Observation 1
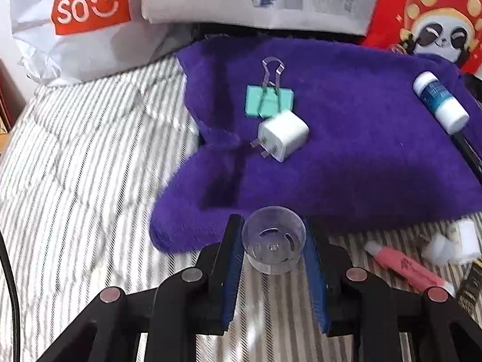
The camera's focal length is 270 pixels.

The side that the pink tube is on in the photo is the right.
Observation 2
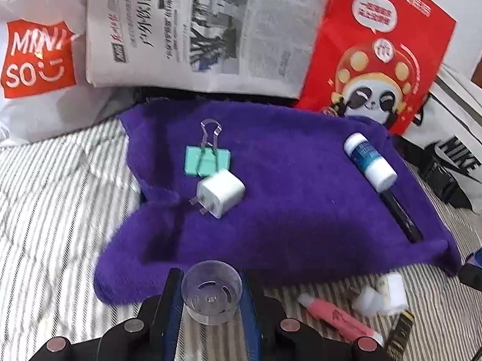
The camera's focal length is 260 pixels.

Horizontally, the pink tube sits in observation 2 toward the right.
